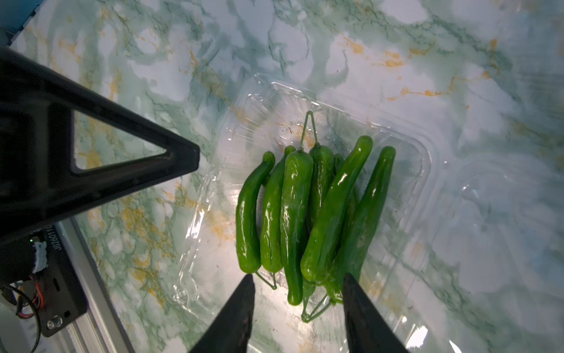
- Check whether the end effector's approach axis comes within 40 millimetres of the green pepper at [247, 245]. Reply YES or NO.
- NO
